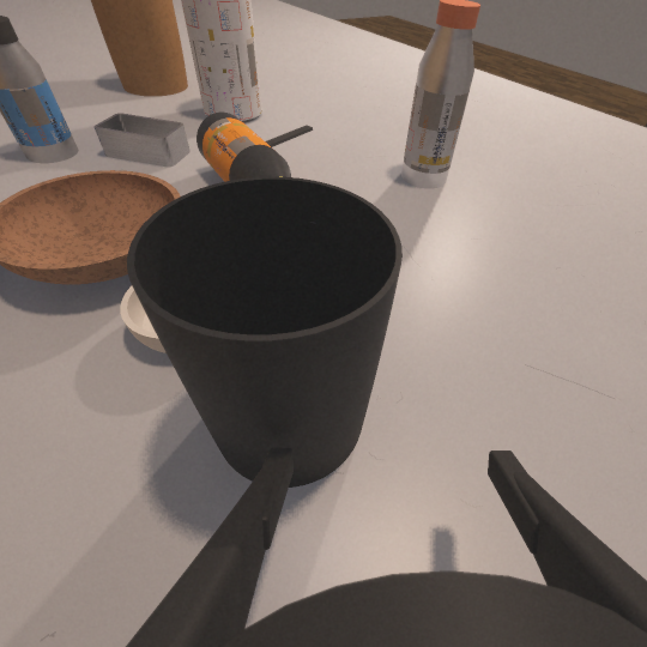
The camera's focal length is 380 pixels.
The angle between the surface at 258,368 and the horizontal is 89°.
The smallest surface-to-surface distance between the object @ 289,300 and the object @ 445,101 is 0.19 m.
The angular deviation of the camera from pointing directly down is 42°.
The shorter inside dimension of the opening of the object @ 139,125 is 0.03 m.
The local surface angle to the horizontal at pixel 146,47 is 88°.
